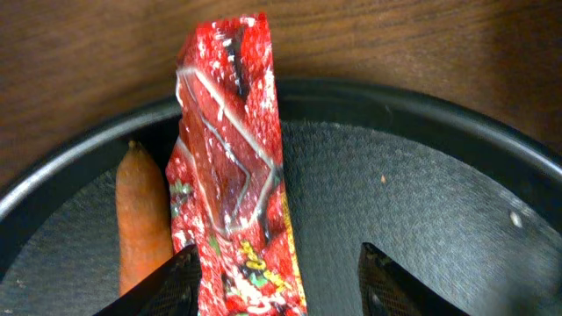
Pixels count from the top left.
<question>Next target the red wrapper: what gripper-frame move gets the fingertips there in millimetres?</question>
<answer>To land the fingertips on the red wrapper, translate the gripper 16 mm to the left, 10 mm up and 9 mm forward.</answer>
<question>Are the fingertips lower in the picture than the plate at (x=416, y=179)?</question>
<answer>Yes.</answer>
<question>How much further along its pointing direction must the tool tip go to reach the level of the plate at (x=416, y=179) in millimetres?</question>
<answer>To be level with the plate, the gripper must still advance 42 mm.</answer>
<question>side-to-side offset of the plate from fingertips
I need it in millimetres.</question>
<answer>With respect to the gripper tips, the lateral displacement of the plate is 63 mm to the right.</answer>
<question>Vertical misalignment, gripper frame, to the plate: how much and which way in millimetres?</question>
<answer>In the wrist camera image, the vertical offset of the plate from the gripper's pointing line is 6 mm up.</answer>
